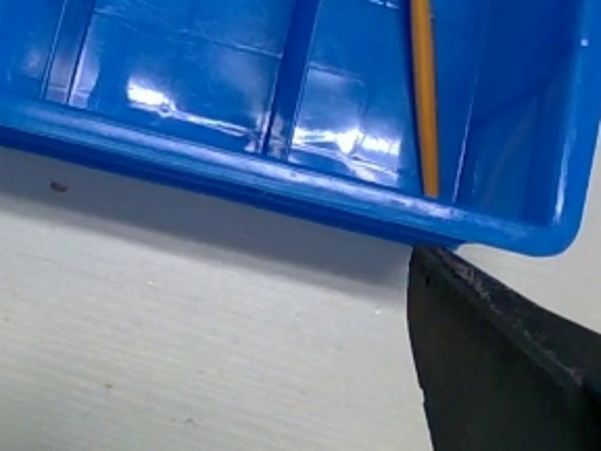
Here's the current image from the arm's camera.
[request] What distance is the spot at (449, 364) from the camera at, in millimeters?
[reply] Around 127 millimeters.
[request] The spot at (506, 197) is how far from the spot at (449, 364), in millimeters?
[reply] Around 178 millimeters.
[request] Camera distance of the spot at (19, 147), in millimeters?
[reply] Around 304 millimeters.
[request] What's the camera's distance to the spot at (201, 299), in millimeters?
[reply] Around 320 millimeters.
